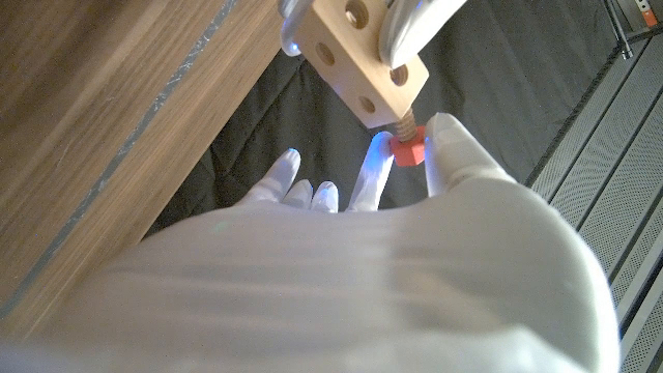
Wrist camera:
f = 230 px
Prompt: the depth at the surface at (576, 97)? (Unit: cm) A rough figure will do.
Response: 79

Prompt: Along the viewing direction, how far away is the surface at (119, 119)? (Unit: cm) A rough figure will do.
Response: 22

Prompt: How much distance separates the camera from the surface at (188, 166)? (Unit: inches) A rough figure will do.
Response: 18

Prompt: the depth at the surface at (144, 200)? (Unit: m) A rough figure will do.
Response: 0.38

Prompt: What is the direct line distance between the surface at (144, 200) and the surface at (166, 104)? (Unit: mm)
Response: 193

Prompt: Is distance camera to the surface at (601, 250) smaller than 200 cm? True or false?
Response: True

